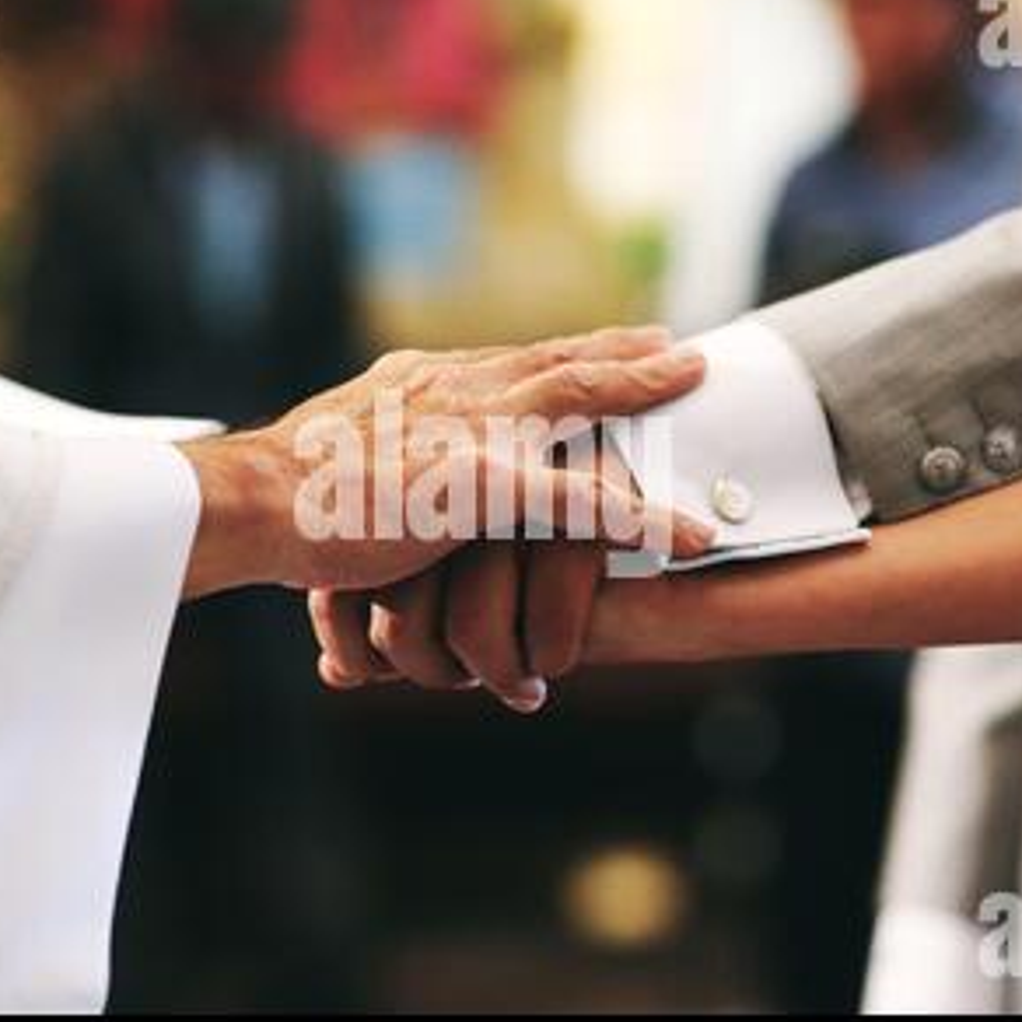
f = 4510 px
- sensor-to-white dress shirt cuff at (x=743, y=453) distance (cm): 170
- the white dress shirt cuff at (x=743, y=453)_width (cm): 7
